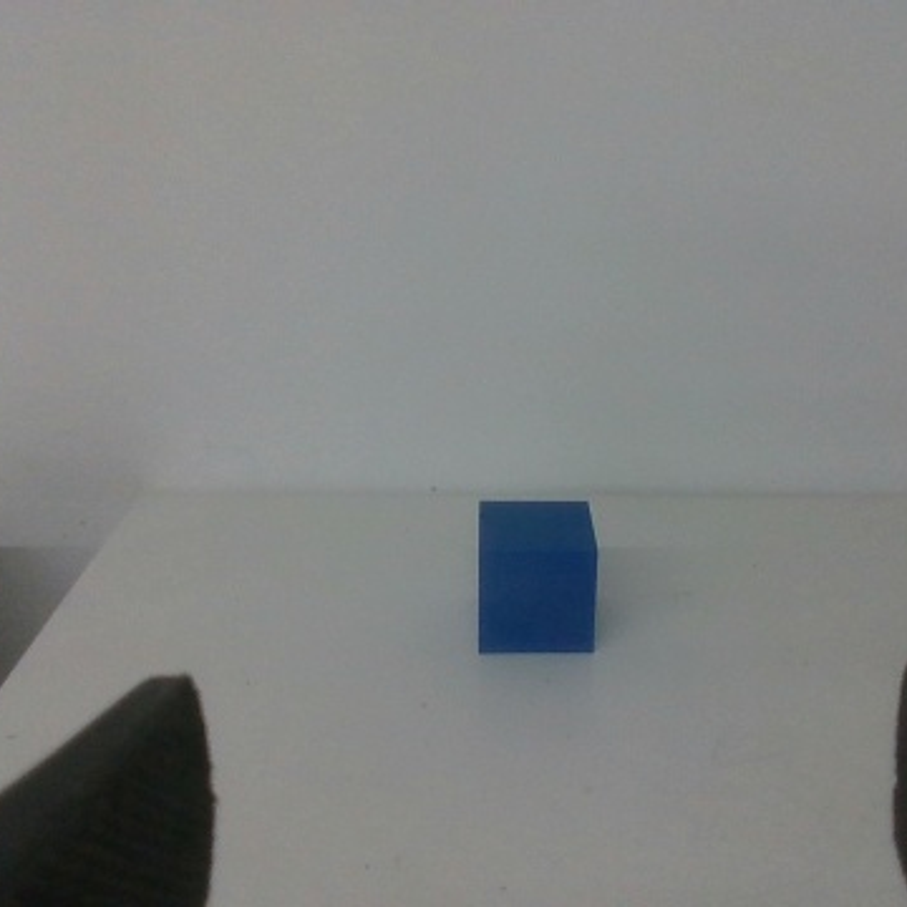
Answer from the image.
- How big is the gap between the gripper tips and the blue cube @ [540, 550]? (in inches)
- 14.0 inches.
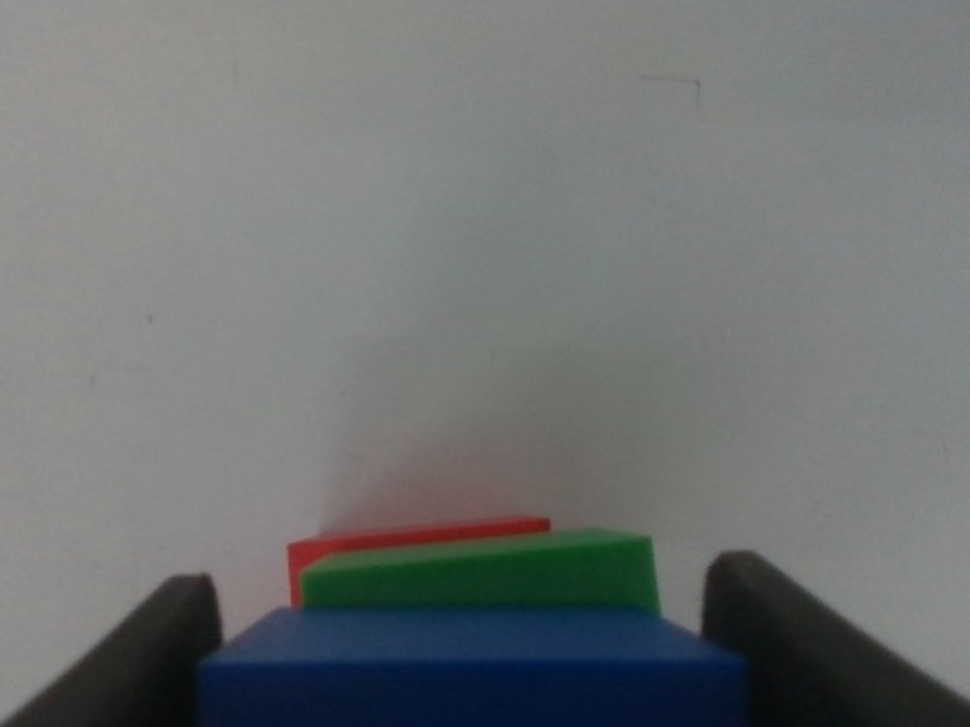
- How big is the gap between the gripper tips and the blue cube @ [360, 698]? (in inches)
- 0.8 inches.
